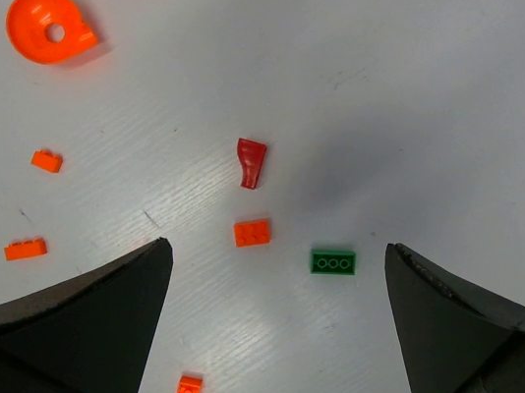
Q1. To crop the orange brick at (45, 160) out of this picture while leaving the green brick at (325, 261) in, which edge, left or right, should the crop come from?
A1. left

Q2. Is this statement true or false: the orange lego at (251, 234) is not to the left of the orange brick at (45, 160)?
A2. true

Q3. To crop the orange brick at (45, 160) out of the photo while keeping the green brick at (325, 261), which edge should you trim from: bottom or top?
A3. top

